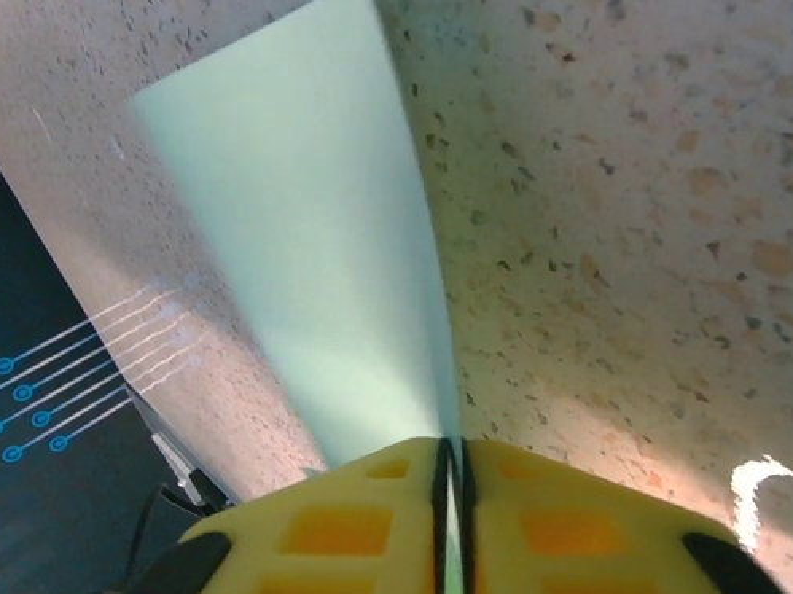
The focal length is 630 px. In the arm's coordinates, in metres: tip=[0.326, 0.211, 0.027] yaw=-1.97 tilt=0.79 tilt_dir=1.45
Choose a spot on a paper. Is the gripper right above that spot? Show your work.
Paper: at (279, 134)
Where the gripper would land: (537, 387)
Error right in the picture ≈ -0.065 m
Error up in the picture ≈ 0.026 m
Picture right, in the arm's axes = (cos(yaw), sin(yaw)) = (cos(-1.97), sin(-1.97)) = (-0.389, -0.921)
Picture up, in the arm's axes = (-sin(yaw), cos(yaw)) = (0.921, -0.389)
Move = error right × picture right + error up × picture up = -0.065 × (-0.389, -0.921) + 0.026 × (0.921, -0.389) = (0.049, 0.050) m
New position = tip + move = (0.326, 0.211) + (0.049, 0.050) = (0.375, 0.261) m
Distance to move = √(0.049² + 0.050²) = 0.070 m
Lined up (within 0.02 m)? 0.070 ≥ 0.02, so no
